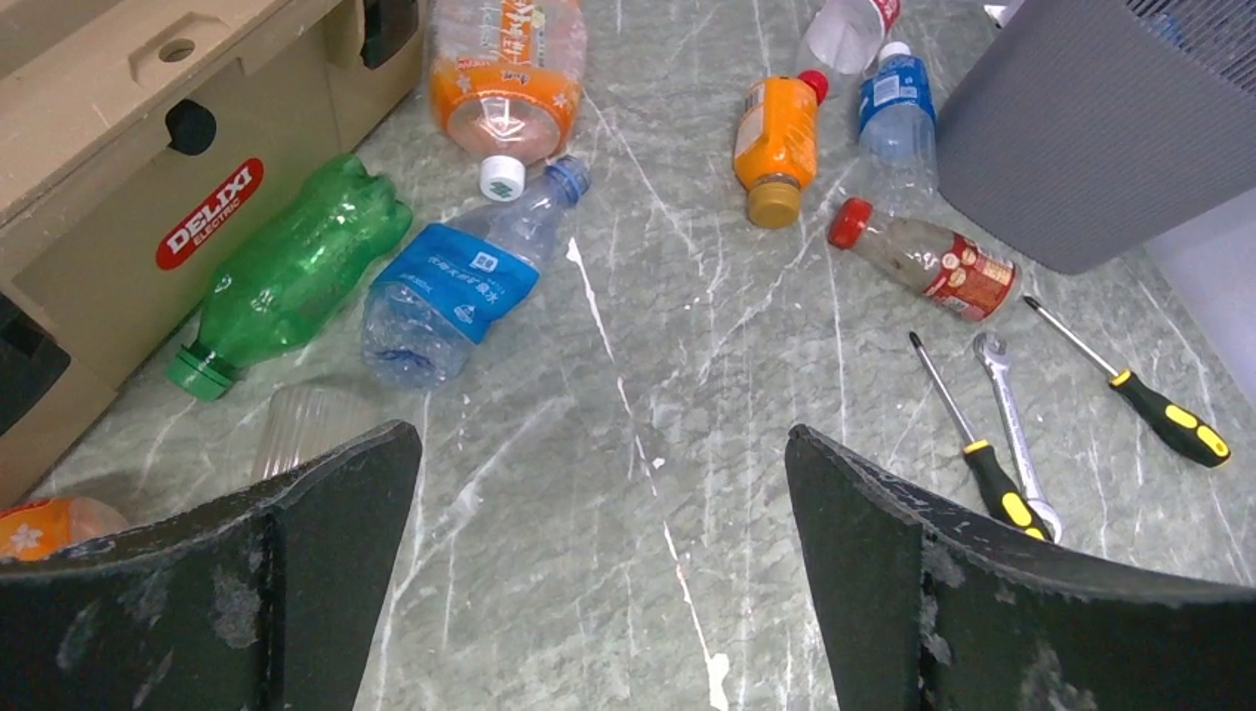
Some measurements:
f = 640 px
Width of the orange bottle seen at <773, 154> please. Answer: Roughly 2.5 inches.
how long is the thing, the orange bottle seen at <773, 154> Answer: Roughly 4.9 inches.
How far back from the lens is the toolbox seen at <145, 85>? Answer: Roughly 9.1 inches.
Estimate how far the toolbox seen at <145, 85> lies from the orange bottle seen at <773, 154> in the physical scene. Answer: Roughly 15.7 inches.
